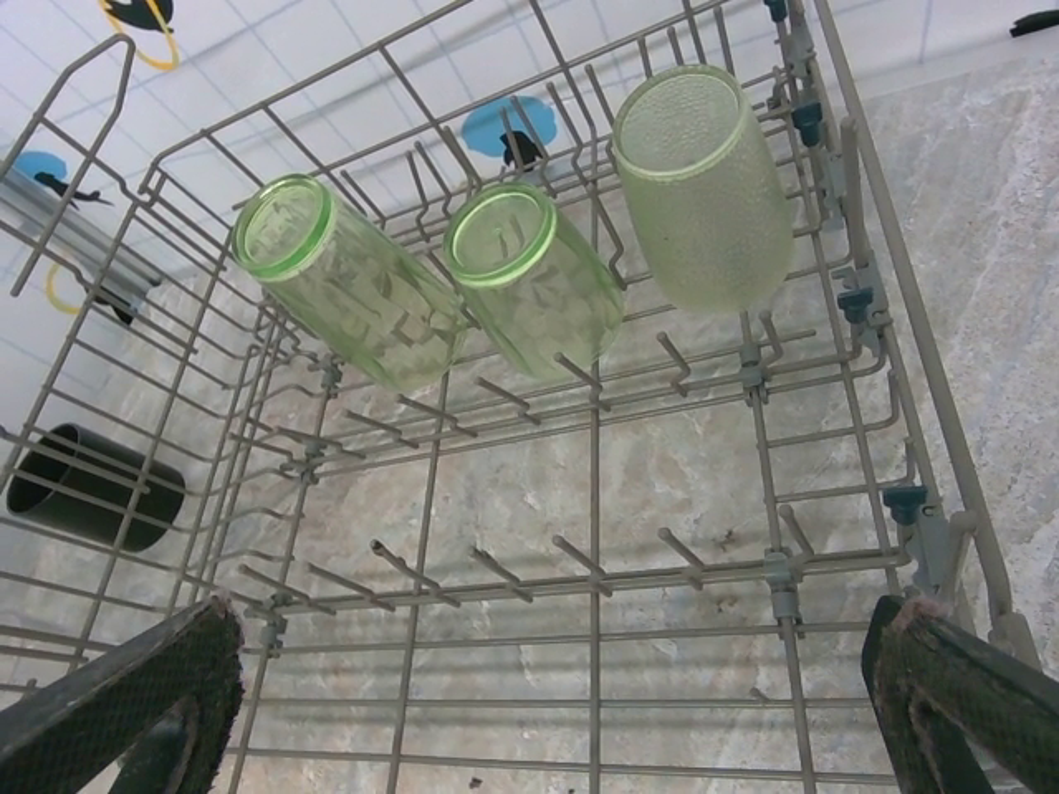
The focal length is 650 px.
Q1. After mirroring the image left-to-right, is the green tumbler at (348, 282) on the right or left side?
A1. right

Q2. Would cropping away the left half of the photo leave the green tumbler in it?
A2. no

